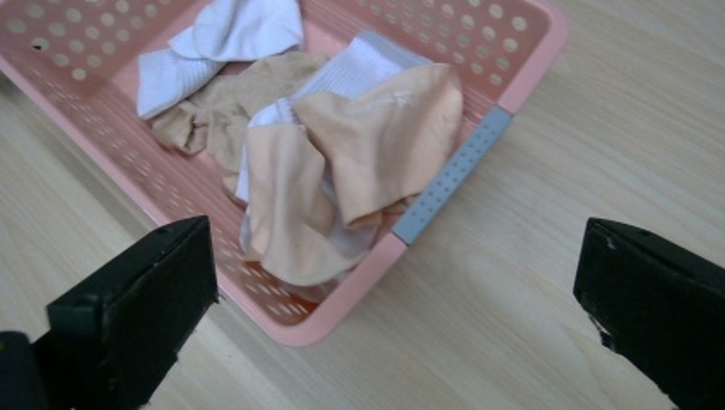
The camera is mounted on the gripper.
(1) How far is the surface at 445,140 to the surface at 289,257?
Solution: Roughly 12.1 cm
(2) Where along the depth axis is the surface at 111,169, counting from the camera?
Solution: Roughly 18.2 cm
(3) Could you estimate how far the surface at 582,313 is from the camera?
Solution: Roughly 21.8 cm
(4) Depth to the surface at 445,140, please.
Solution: Roughly 23.6 cm
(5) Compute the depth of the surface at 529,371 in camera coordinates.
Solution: Roughly 21.1 cm
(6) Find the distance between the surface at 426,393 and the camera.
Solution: Roughly 21.3 cm
